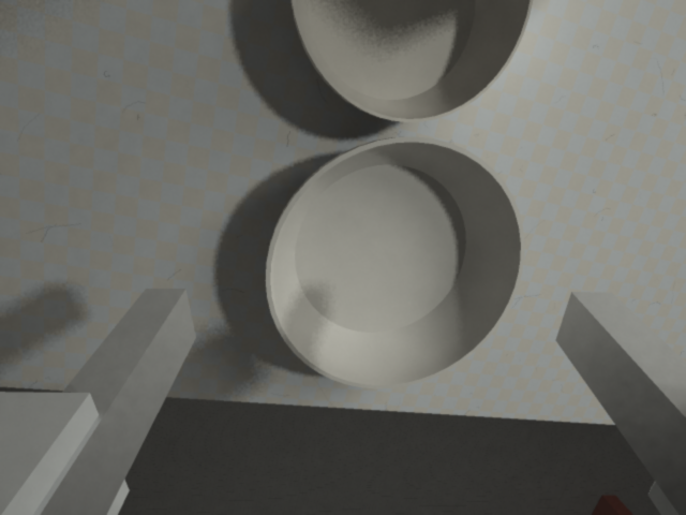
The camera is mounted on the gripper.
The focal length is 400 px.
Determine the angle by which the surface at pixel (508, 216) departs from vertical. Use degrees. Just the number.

7

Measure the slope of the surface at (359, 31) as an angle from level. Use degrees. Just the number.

0

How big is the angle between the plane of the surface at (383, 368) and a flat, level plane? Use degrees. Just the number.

74

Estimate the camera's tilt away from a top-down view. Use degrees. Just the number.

22

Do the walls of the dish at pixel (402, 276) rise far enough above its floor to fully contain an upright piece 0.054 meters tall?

No

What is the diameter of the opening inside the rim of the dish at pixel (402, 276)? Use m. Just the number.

0.116

